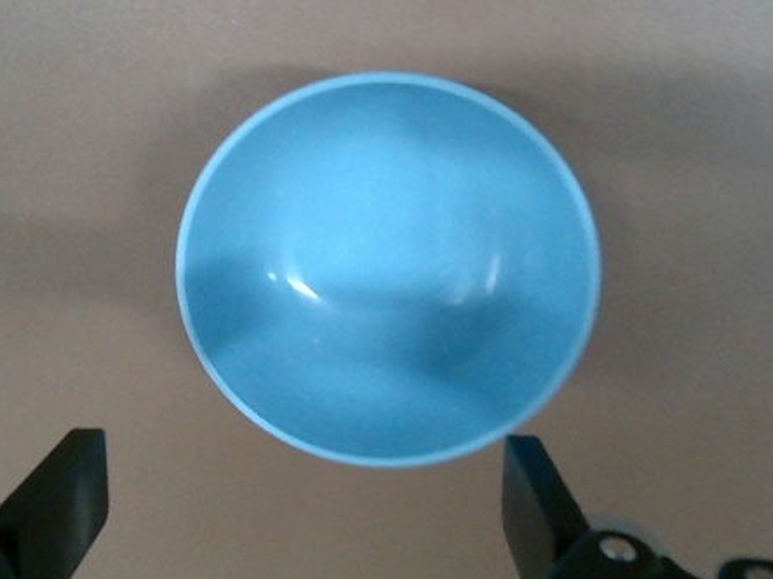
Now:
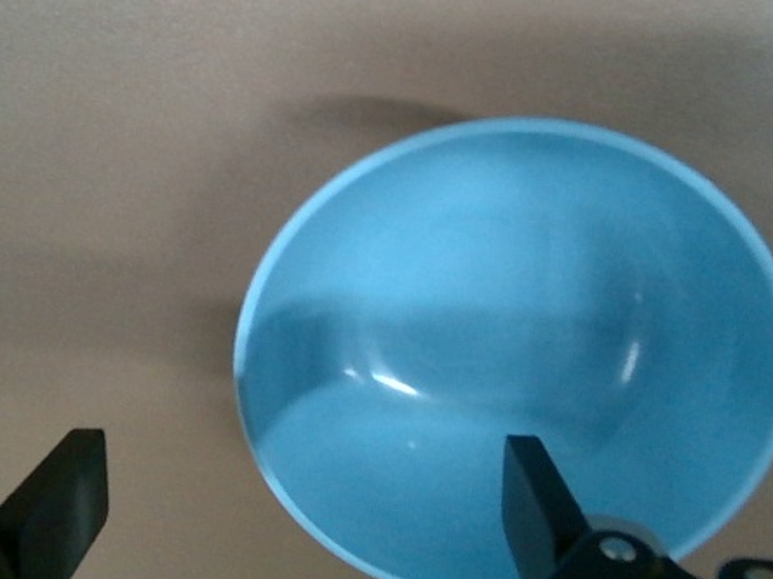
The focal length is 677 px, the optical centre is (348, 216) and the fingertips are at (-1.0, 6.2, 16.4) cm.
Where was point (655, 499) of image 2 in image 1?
[499, 389]
